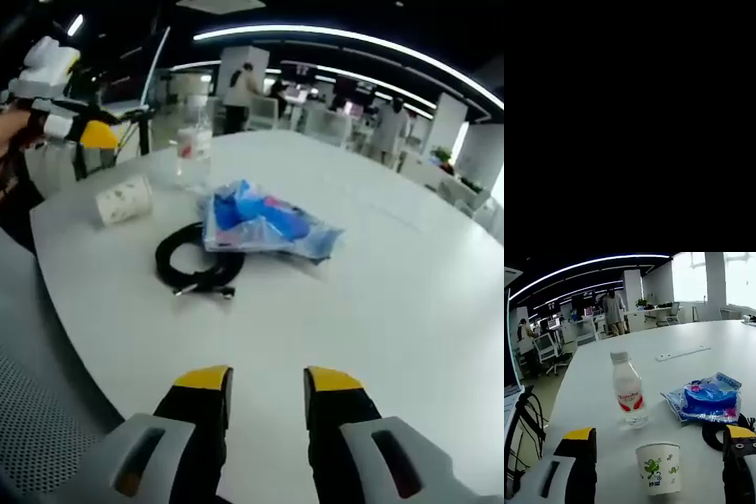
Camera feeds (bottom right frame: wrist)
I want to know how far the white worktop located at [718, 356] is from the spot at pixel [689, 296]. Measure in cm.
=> It's about 390.1 cm.
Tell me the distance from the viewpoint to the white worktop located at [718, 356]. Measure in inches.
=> The white worktop located at [718, 356] sits about 18.8 in away.
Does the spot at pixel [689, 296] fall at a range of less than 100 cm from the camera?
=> No.
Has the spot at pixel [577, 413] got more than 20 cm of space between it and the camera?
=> Yes.
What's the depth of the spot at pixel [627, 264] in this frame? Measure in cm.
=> Close to 394.7 cm.
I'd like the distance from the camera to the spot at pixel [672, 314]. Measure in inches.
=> Approximately 116.9 in.
